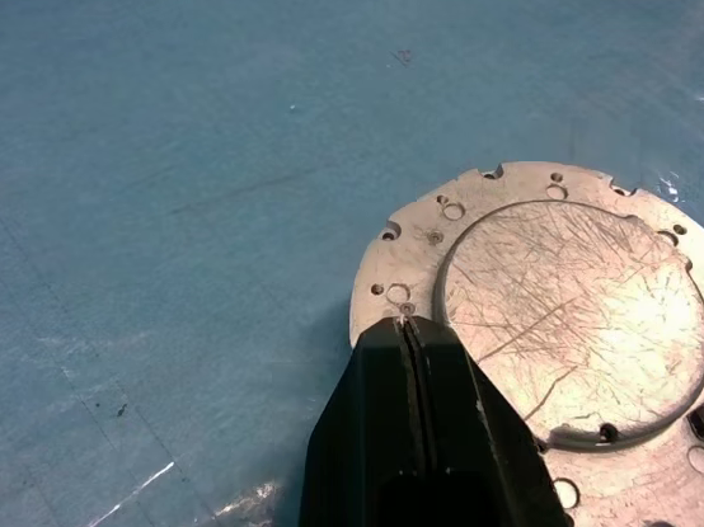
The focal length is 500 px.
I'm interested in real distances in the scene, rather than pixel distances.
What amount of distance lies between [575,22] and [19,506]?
1.003 feet

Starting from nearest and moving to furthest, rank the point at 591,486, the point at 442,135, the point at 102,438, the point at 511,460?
the point at 511,460 < the point at 591,486 < the point at 102,438 < the point at 442,135

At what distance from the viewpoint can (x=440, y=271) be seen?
4.44 inches

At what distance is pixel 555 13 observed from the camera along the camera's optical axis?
0.261 m

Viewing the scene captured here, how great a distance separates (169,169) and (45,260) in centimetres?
4.7

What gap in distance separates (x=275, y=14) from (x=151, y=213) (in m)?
0.116

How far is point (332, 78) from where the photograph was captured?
20.1cm

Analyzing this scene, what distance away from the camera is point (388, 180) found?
0.586 ft

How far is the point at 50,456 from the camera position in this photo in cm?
11.6

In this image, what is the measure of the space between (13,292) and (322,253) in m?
0.087

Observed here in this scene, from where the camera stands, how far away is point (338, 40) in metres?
0.214

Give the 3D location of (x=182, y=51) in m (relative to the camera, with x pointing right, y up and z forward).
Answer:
(-0.067, 0.084, 0.195)

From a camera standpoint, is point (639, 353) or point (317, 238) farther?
point (317, 238)

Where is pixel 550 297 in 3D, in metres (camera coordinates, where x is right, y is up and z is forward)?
(0.043, -0.008, 0.107)

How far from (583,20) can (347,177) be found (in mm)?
183

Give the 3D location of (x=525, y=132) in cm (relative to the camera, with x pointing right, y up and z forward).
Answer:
(7.2, 5.5, 20.6)

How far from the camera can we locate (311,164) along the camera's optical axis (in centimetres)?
17.6

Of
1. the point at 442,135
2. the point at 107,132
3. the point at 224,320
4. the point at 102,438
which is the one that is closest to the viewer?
the point at 102,438

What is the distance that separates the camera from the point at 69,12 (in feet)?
0.641

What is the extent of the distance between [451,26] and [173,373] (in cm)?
20.0

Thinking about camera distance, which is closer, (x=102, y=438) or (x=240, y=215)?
(x=102, y=438)

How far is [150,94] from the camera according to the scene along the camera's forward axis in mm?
180

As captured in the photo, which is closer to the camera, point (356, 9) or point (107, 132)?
point (107, 132)
